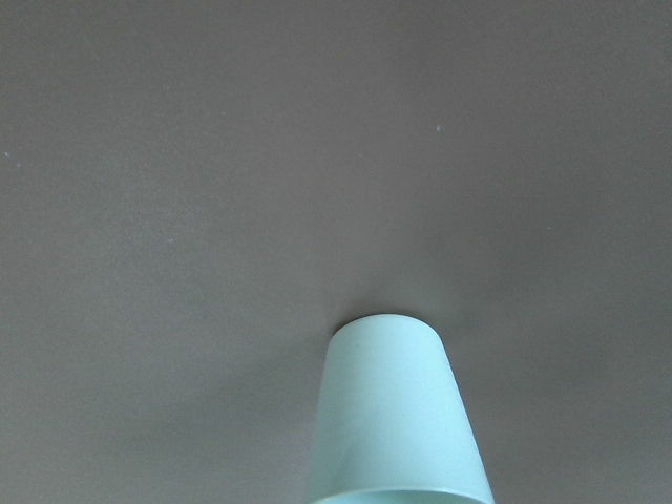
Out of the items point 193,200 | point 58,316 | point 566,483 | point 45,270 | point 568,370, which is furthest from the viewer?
point 566,483

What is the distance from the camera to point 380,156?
17.2cm

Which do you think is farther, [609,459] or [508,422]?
[609,459]

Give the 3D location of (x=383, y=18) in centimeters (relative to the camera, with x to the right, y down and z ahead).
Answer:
(1.3, -6.8, 14.0)

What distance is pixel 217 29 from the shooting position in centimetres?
14.2

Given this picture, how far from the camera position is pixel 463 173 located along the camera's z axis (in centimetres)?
17.7

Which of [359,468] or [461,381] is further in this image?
[461,381]

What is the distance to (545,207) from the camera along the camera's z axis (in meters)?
0.188

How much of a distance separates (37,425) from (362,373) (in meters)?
0.240

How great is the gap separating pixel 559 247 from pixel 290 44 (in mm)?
135

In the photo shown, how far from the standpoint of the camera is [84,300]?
22.7 centimetres

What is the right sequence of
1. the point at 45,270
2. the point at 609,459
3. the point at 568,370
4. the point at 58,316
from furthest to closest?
1. the point at 609,459
2. the point at 568,370
3. the point at 58,316
4. the point at 45,270

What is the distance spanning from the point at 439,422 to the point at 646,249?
0.371 feet

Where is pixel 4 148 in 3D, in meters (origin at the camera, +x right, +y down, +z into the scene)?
(-0.116, -0.037, 0.170)

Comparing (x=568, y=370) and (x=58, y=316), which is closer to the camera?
(x=58, y=316)

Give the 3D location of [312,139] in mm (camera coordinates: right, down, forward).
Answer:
(-8, -40, 167)

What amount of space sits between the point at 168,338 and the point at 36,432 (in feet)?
0.509

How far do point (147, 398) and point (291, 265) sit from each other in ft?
0.484

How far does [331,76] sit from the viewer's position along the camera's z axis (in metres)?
0.151

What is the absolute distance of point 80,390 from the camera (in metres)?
0.284

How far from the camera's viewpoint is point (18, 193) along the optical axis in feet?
0.602

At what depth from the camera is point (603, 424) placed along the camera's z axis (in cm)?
31.5
